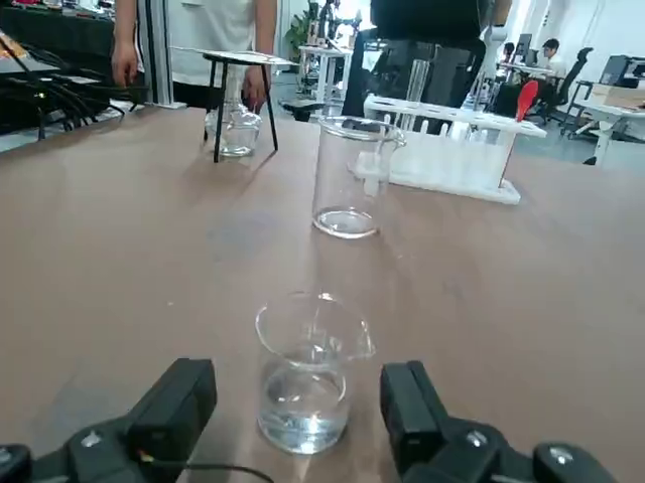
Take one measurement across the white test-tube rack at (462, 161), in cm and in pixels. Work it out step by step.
Real size ≈ 10.4 cm
Edges: (442, 191), (457, 109)
Size in the image = sqrt((457 - 442)^2 + (191 - 109)^2) = 83 px
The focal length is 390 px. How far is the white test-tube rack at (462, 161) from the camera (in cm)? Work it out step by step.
Depth = focal length * real size / size in the image = 390 * 10.4 / 83 = 48.9 cm
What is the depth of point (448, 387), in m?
0.22
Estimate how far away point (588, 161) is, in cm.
221.4
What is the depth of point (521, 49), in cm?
515.4
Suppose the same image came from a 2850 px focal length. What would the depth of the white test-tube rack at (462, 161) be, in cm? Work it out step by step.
Depth = focal length * real size / size in the image = 2850 * 10.4 / 83 = 357.1 cm
